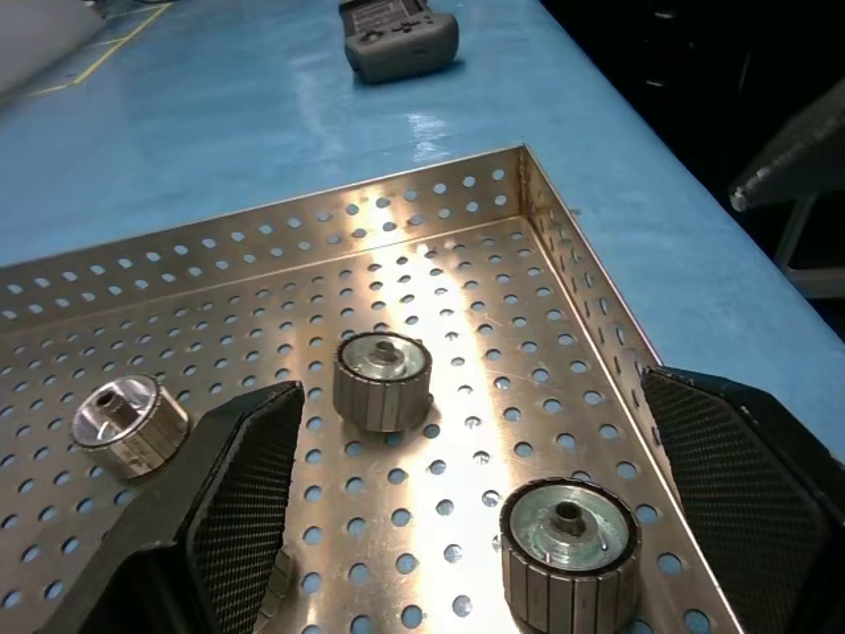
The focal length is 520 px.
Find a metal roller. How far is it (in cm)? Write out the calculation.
Pixel: (571, 535)
Opposite edges: (502, 556), (638, 556)
Span in pixels = 638 - 502 = 136 px
True span ≈ 3.3 cm
Depth = focal length × true span / span in pixels = 520 × 3.3 / 136 = 12.6 cm
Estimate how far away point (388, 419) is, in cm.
17.7
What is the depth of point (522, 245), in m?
0.244
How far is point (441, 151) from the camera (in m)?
0.317
